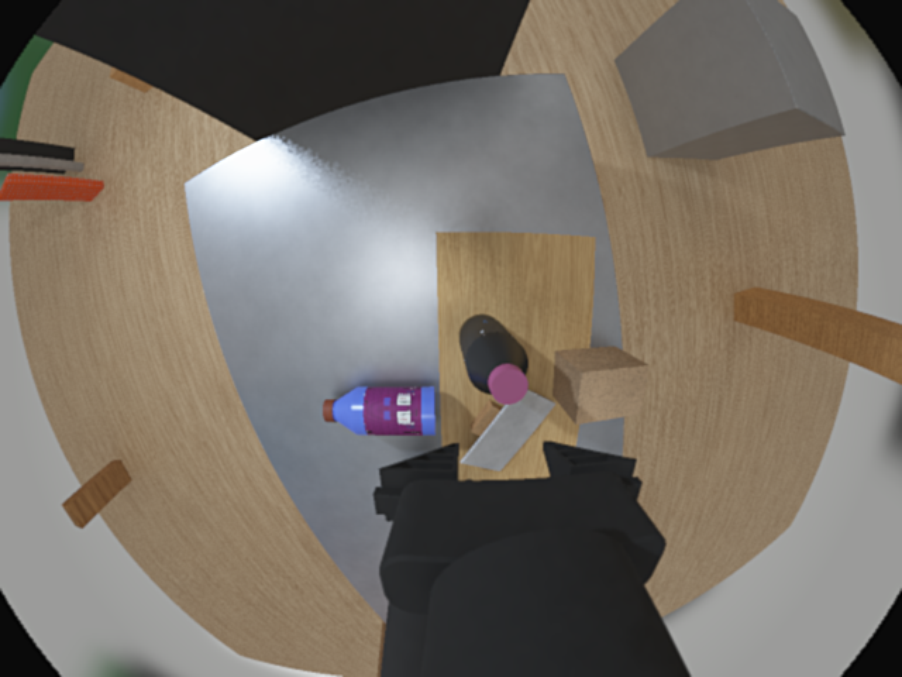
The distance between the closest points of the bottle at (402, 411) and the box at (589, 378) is 16.2 cm.
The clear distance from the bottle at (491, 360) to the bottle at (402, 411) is 5.3 cm.
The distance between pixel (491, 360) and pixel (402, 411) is 14.5 cm.
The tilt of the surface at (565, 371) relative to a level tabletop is 90 degrees.
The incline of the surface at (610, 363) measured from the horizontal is 89 degrees.
